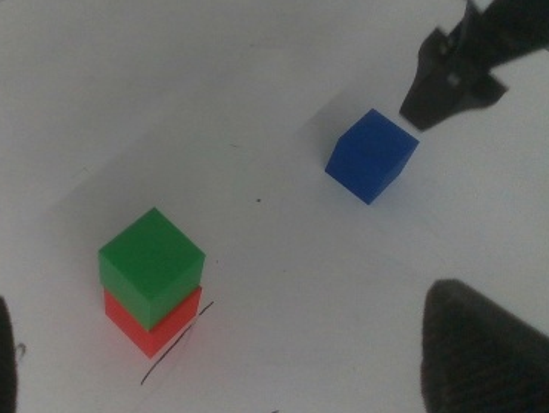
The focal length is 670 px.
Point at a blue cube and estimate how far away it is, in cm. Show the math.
Pixel: (376, 146)
Opposite edges: (346, 186), (394, 123)
Size in the image = √((394 - 346)² + (186 - 123)²) = 79 px
Actual size ≈ 6.9 cm
Depth = focal length × actual size / size in the image = 670 × 6.9 / 79 = 58.5 cm
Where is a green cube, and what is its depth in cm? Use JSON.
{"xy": [149, 260], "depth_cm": 42.6}
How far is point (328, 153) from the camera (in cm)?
63.3
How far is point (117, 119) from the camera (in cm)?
64.1
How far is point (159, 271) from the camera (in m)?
0.423
